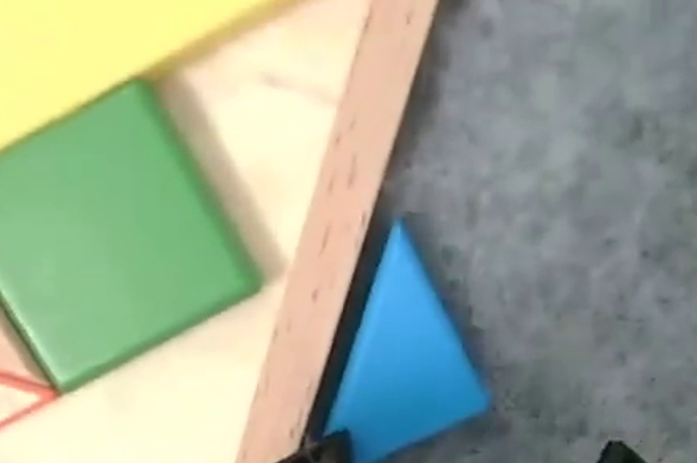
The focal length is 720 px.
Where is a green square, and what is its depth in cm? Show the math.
Position in the image: (105, 244)
Endpoints: (40, 130), (156, 343)
Span in the image = sqrt((156 - 40)^2 + (343 - 130)^2) = 243 px
Actual span: about 3.5 cm
Depth = focal length * actual span / span in the image = 720 * 3.5 / 243 = 10.4 cm
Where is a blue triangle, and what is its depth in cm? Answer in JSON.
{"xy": [412, 384], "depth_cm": 11.9}
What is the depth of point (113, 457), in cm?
12.3
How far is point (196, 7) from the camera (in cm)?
10.5
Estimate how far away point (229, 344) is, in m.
0.120
